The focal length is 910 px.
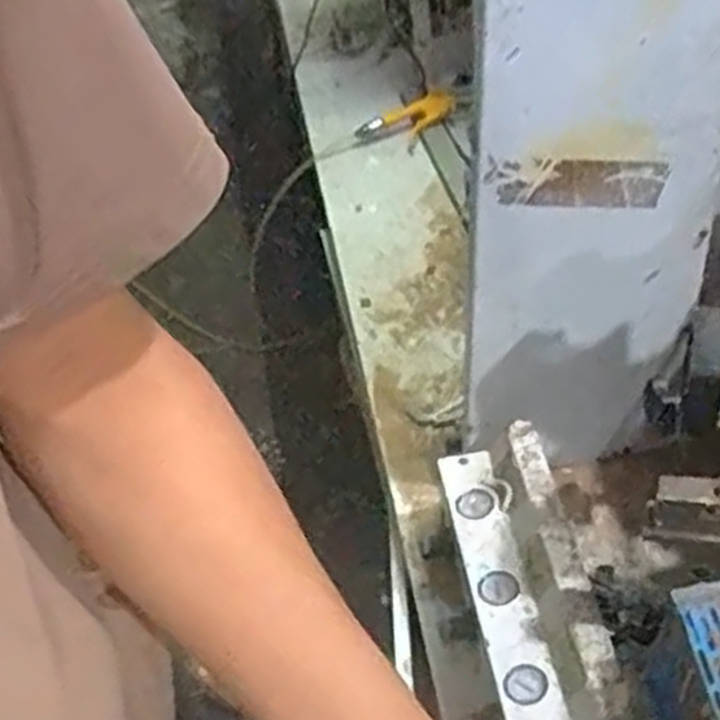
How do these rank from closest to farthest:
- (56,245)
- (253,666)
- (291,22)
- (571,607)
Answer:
(56,245) < (253,666) < (571,607) < (291,22)

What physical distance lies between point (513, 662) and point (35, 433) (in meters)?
0.532

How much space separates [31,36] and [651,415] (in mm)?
775

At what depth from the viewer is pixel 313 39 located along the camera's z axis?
6.621 ft

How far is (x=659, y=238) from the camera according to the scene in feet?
3.065

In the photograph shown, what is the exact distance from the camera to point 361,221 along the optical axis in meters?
1.596

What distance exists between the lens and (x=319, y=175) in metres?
1.688

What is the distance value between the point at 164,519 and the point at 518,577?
52.9 cm

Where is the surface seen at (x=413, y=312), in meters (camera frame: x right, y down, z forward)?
(0.083, -0.063, 1.388)

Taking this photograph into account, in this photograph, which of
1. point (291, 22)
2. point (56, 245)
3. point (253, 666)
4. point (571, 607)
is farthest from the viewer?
point (291, 22)

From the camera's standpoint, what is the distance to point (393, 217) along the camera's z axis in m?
1.593

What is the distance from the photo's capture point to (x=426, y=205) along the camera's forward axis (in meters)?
1.598

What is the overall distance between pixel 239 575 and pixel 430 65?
58.77 inches

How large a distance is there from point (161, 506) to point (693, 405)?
25.65 inches

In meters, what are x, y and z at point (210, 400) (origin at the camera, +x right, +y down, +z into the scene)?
(-0.070, 0.022, 0.460)

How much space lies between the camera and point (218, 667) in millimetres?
435

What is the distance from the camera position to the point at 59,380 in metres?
0.449

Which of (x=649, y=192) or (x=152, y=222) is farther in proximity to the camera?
(x=649, y=192)

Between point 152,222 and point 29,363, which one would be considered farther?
point 29,363

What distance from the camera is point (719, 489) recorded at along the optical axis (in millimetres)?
680

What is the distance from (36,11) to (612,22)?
0.542 metres

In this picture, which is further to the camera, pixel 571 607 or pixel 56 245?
pixel 571 607

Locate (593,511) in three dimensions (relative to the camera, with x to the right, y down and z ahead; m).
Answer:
(0.279, 0.180, 1.056)
